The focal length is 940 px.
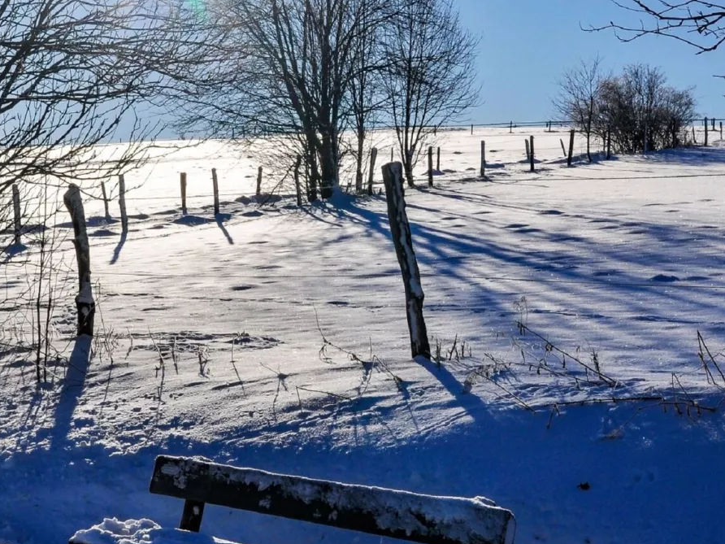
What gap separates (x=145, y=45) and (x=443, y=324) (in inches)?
144

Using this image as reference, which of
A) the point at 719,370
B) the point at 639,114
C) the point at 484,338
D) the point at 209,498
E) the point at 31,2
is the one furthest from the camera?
the point at 639,114

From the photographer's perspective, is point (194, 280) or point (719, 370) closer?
point (719, 370)

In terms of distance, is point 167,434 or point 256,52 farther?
point 256,52

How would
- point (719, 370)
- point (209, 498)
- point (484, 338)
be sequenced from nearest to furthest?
point (209, 498)
point (719, 370)
point (484, 338)

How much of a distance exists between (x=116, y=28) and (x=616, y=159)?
3794 cm

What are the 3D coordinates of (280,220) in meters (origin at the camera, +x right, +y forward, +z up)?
(-1.97, 22.48, 1.23)

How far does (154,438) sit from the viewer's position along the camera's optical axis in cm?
542

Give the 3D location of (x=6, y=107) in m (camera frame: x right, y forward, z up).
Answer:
(-2.37, 6.10, 1.09)

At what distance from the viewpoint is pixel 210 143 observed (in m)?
52.6

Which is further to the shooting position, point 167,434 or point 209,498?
point 167,434

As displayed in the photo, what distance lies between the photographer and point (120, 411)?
5.86 meters

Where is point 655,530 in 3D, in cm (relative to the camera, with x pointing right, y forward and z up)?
(125, 413, -111)

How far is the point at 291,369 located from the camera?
6544mm

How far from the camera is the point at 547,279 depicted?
1144 cm

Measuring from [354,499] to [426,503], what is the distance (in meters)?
0.30

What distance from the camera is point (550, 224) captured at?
735 inches

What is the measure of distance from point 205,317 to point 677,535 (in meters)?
6.02

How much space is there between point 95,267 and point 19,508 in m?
11.0

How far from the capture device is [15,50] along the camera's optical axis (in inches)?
240

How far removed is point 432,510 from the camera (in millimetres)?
3460

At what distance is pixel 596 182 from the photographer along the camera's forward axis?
28297 mm

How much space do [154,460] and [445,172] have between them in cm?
3585
